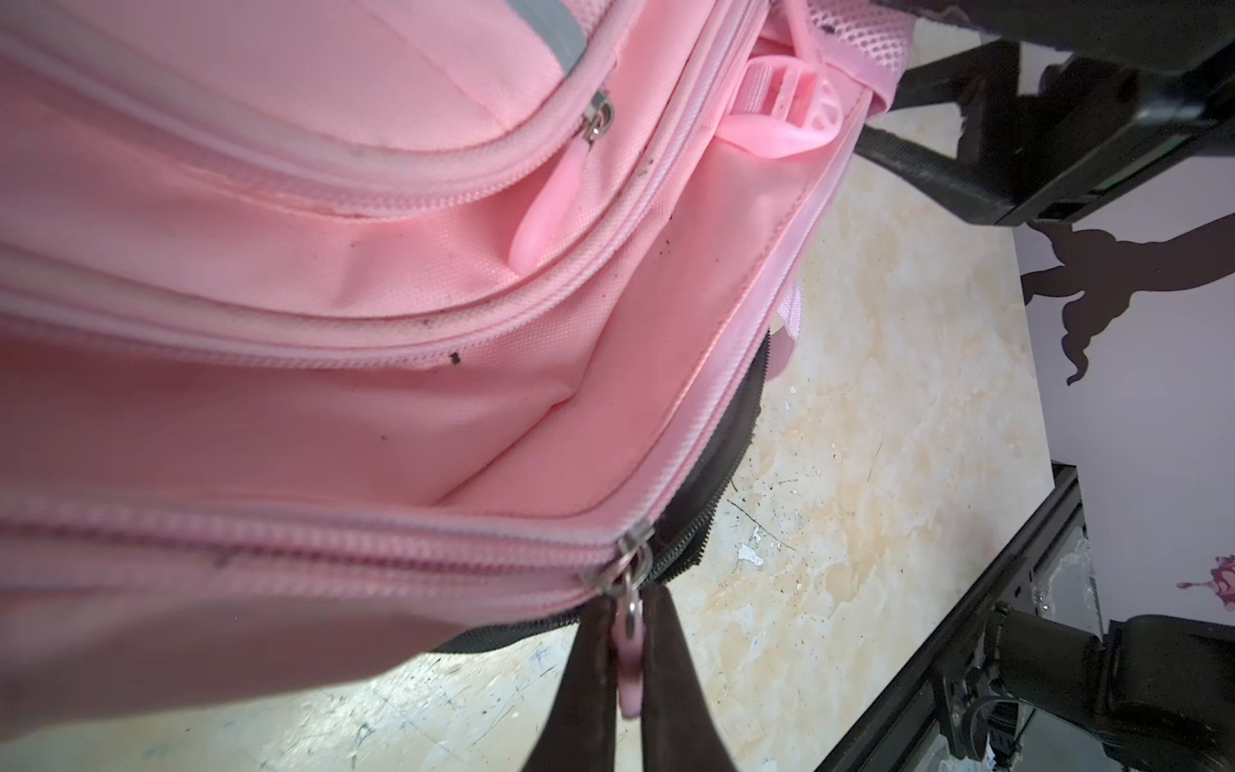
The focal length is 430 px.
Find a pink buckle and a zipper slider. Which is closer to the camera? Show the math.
Pink buckle: pixel (786, 114), depth ≈ 13.3 cm
Zipper slider: pixel (538, 229), depth ≈ 10.6 cm
Compare the depths: 10.6 < 13.3
Closer to the camera: zipper slider
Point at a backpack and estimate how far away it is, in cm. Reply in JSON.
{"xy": [401, 253], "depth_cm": 9.5}
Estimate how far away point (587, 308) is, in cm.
12.7
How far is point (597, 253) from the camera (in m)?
0.118
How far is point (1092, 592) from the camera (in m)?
0.530
